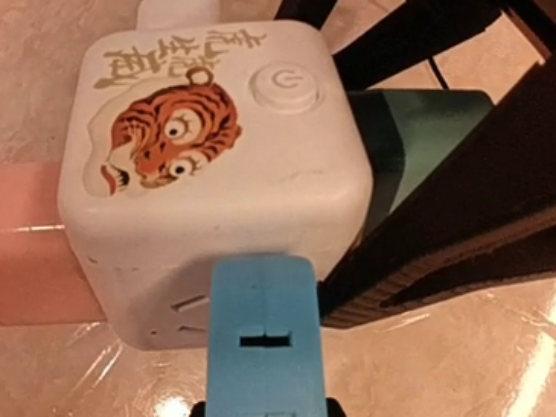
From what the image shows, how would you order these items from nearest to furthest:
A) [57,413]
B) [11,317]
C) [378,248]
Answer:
[378,248]
[11,317]
[57,413]

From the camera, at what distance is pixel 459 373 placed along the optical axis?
0.878ft

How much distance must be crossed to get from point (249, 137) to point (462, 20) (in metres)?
0.083

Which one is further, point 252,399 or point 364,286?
point 364,286

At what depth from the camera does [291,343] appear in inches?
3.05

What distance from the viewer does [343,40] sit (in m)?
0.343

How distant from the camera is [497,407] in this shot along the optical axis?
0.260 m

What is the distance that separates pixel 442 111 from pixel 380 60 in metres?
0.036

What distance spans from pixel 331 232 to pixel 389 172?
2.9 cm

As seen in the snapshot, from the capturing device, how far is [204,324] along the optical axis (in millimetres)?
113

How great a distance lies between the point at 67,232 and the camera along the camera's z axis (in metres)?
0.088

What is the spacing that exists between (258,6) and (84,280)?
294mm

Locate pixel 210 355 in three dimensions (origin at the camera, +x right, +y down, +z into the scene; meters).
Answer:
(-0.009, 0.021, 0.075)

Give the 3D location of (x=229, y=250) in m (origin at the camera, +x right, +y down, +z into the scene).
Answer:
(-0.008, 0.007, 0.093)

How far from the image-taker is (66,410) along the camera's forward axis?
26.5cm

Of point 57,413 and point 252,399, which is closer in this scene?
point 252,399

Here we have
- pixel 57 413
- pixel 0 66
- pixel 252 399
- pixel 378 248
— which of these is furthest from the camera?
pixel 0 66

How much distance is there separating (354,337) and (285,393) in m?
0.212

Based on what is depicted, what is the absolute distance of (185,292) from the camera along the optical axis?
0.334ft

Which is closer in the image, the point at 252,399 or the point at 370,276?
the point at 252,399

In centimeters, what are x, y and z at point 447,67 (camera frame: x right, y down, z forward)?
(11.2, -9.1, 33.4)

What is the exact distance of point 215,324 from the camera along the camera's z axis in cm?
7.8

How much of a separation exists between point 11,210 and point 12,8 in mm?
343
